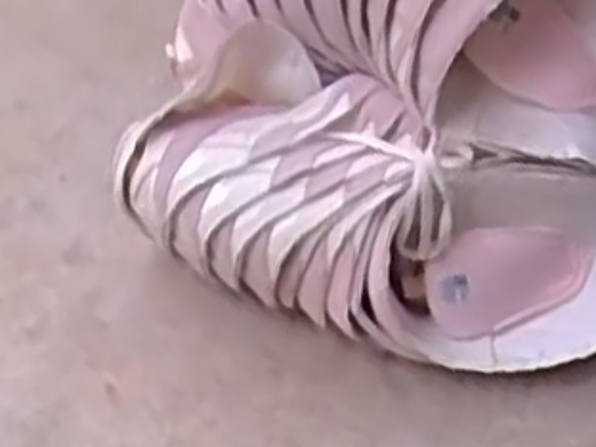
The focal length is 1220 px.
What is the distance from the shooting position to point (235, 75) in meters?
0.970

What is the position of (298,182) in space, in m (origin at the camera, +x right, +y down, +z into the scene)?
(0.001, -0.030, 0.890)

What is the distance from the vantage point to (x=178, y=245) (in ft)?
3.110

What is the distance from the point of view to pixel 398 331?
0.897 m

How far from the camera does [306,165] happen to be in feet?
2.925

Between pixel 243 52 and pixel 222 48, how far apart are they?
0.025m

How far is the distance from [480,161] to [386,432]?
0.210 m

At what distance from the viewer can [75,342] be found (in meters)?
1.000

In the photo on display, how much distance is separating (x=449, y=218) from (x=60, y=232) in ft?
1.239

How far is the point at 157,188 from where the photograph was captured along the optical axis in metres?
0.916

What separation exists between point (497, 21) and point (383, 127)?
11.3 centimetres

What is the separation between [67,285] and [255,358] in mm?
190

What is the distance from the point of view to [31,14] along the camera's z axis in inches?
51.32

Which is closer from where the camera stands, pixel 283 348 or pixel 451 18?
pixel 451 18

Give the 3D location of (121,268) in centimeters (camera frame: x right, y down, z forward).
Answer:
(-15.2, 3.9, 105.1)

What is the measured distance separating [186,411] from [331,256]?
17.1 cm

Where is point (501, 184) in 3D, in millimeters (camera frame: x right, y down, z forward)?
(150, -29, 893)

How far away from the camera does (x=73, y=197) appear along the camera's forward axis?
43.48 inches

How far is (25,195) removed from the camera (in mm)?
1107
